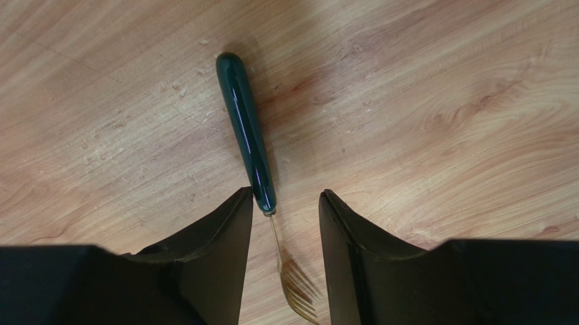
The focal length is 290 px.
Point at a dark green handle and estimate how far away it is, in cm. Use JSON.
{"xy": [232, 73], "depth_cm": 12.0}
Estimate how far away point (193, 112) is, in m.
0.14
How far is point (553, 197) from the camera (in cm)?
17.9
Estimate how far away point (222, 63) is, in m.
0.12
